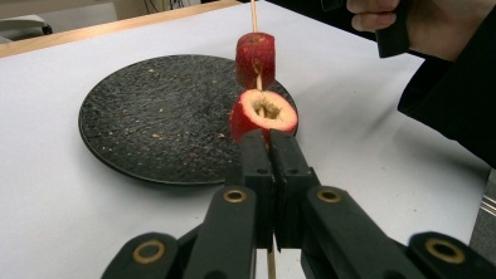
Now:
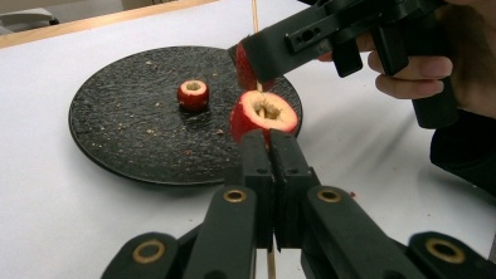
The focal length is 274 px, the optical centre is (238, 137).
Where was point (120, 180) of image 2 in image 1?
[128, 181]
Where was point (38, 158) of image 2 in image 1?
[49, 162]
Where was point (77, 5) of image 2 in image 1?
[70, 12]
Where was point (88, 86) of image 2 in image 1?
[95, 93]
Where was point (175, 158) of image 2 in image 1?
[181, 161]
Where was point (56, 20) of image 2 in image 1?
[48, 27]
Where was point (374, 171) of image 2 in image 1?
[365, 171]
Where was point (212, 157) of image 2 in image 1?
[215, 159]
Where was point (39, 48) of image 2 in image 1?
[43, 56]
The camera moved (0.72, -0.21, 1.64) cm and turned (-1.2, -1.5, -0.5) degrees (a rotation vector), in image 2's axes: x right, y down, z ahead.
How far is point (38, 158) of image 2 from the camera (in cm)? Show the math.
Match in image 1: (49, 162)
Lens distortion: small
Without the rotation = (49, 162) rotated by (1.2, 1.5, 0.5) degrees = (60, 154)
Parallax in x = 60 − 38 = 22 px
Pixels from centre = 60 − 238 = -178 px
Depth = (focal length × move right − pixels from centre × move ahead) ÷ parallax = (274 × 0.72 − (-178) × 1.64) ÷ 22 = (197.28 − (-291.92)) ÷ 22 = 489.2 ÷ 22 = 22.2 cm
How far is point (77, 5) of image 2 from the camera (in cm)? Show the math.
Match in image 1: (70, 12)
Lens distortion: small
Without the rotation = (70, 12) rotated by (1.2, 1.5, 0.5) degrees = (79, 6)
Parallax in x = 79 − 77 = 2 px, too small to triangulate
Depth ≈ 180.5 cm
